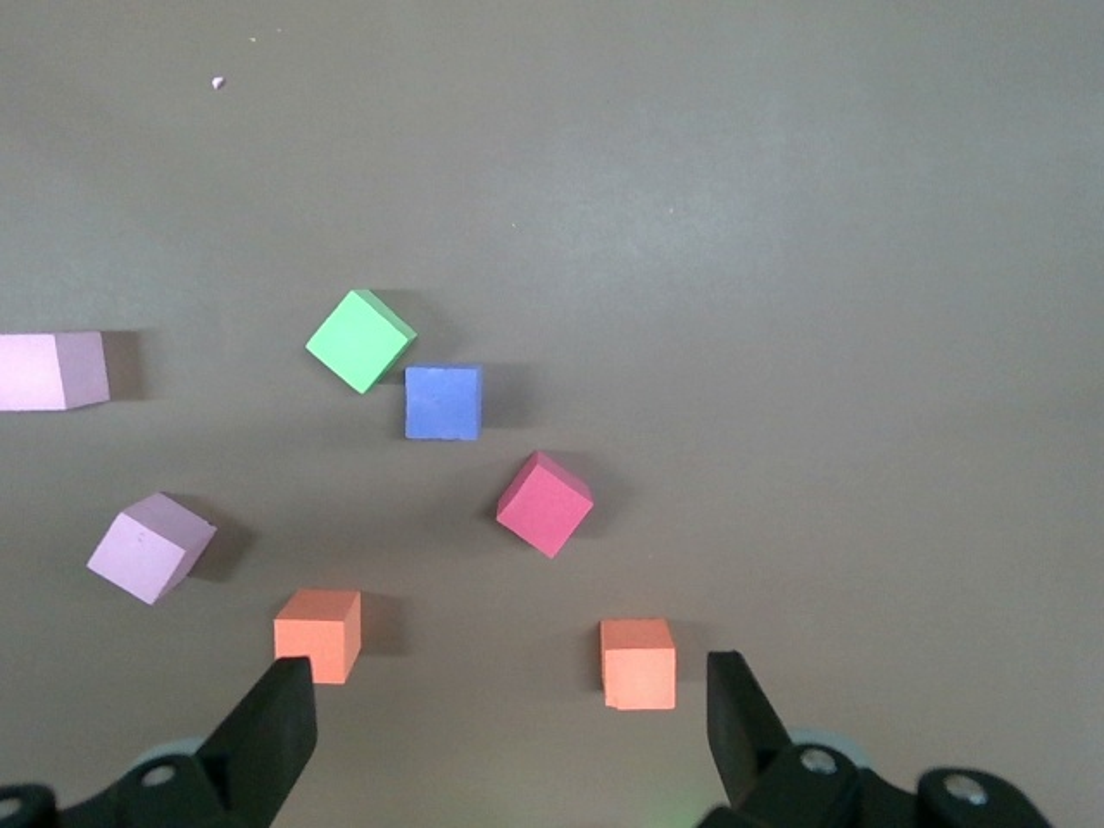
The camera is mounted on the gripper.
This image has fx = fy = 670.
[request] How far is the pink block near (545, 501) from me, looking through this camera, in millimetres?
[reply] The distance from the camera to the pink block near (545, 501) is 555 millimetres.
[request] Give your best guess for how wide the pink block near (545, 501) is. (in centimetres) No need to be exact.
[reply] The breadth of the pink block near (545, 501) is about 7 centimetres.
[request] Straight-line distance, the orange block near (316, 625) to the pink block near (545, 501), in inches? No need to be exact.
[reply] As the crow flies, the orange block near (316, 625) to the pink block near (545, 501) is 9 inches.
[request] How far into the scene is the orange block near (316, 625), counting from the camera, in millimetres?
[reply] The camera sees the orange block near (316, 625) at a depth of 571 millimetres.
